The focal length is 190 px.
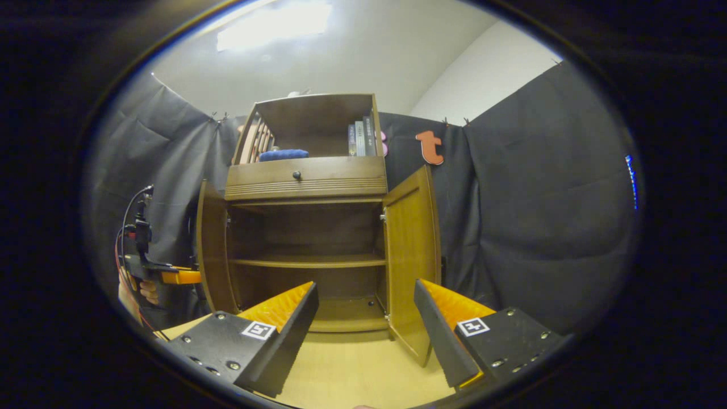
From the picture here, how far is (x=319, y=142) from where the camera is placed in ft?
3.124

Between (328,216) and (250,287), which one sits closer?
(250,287)

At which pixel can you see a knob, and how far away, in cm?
[296, 175], 51.3 cm

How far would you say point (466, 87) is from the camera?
1209 mm

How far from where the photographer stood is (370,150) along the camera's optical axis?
26.86 inches

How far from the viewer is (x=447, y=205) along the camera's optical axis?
1008 millimetres

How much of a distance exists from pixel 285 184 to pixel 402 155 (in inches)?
29.82

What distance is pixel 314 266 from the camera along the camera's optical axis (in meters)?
0.532

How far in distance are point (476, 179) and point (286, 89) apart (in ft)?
7.325

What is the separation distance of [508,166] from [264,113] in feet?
4.619

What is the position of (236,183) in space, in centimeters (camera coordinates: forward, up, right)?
(49.0, 9.6, -42.2)

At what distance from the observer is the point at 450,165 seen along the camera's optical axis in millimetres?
1086

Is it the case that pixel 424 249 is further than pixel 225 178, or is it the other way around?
pixel 225 178

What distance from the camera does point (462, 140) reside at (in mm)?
1162

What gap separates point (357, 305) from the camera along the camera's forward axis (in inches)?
30.27

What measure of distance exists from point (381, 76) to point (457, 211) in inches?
77.76

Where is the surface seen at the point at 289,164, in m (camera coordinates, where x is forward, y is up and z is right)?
(0.537, 0.162, -0.240)

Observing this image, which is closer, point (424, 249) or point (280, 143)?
point (424, 249)

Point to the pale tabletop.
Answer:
[352, 369]
